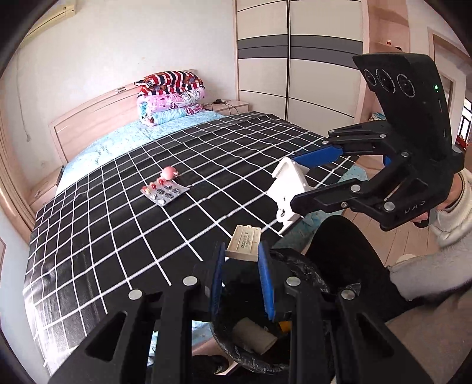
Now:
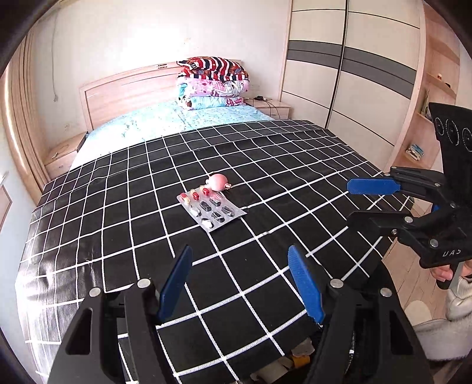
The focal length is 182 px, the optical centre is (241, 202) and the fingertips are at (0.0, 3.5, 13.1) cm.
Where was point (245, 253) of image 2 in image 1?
[189, 215]
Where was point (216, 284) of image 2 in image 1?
[167, 238]
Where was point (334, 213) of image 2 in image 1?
[267, 175]
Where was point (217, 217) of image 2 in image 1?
[169, 196]
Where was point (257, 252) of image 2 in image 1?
[197, 212]
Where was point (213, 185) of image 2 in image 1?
[165, 176]
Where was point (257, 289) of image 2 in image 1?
[198, 237]
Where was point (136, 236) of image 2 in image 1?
[113, 223]
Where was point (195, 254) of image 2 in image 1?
[153, 222]
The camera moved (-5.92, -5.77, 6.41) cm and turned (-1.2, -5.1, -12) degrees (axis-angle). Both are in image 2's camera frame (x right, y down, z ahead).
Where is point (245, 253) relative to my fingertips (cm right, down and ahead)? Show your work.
Same point in image 1: (189, 215)
Lens distortion: small
With the camera's turn undone = (189, 215) rotated by (1.2, 5.1, 12) degrees = (205, 202)
Parallax in y = 202 − 253 = -51 px
Pixels from centre = 202 − 202 = 0 px
Depth = (focal length × move down − pixels from centre × move ahead) ÷ parallax = (182 × (-5.77) − 0 × 6.41) ÷ (-51) = (-1050.14 − 0) ÷ (-51) = -1050.14 ÷ (-51) = 20.6 cm
Right of the camera ≈ 0.5 cm
Down from the camera ≈ 6.0 cm
Offset = (right, down, depth) − fingertips = (0.5, 6.0, 20.6) − (0.0, 3.5, 13.1) = (0.5, 2.5, 7.5) cm
Between the fingers? no
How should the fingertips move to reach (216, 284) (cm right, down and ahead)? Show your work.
Same point in image 1: (167, 238)
Lens distortion: small
With the camera's turn undone = (167, 238) rotated by (1.2, 5.1, 12) degrees = (180, 219)
Parallax in y = 219 − 284 = -65 px
Pixels from centre = 219 − 202 = 17 px
Depth = (focal length × move down − pixels from centre × move ahead) ÷ parallax = (182 × (-5.77) − 17 × 6.41) ÷ (-65) = (-1050.14 − 108.97) ÷ (-65) = -1159.11 ÷ (-65) = 17.8 cm
Right of the camera ≈ -2.6 cm
Down from the camera ≈ 8.8 cm
Offset = (right, down, depth) − fingertips = (-2.6, 8.8, 17.8) − (0.0, 3.5, 13.1) = (-2.6, 5.3, 4.7) cm
Between the fingers? no
